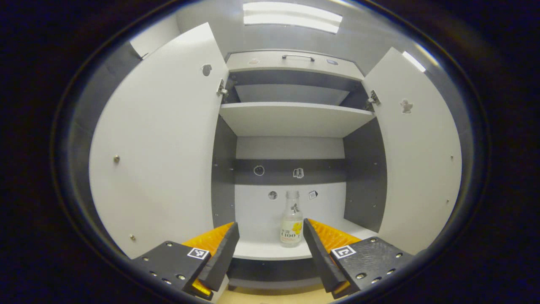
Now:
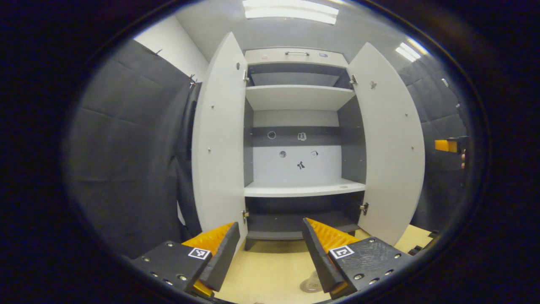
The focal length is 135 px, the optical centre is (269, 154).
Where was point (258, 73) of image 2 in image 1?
[244, 85]
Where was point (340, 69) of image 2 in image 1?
[354, 81]
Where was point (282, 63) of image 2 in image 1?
[276, 70]
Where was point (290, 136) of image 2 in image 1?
[282, 173]
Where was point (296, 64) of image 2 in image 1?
[296, 72]
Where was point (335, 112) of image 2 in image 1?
[341, 140]
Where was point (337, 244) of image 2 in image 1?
on the gripper
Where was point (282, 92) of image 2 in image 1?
[274, 112]
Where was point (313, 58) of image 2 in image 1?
[319, 65]
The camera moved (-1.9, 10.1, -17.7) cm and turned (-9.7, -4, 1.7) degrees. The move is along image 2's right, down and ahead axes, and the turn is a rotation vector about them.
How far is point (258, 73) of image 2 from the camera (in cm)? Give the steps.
Same point in image 1: (244, 85)
Lens distortion: too large to triangulate
Depth ≈ 58.3 cm
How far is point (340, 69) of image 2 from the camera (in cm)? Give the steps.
Same point in image 1: (354, 81)
Lens distortion: too large to triangulate
Depth ≈ 46.4 cm
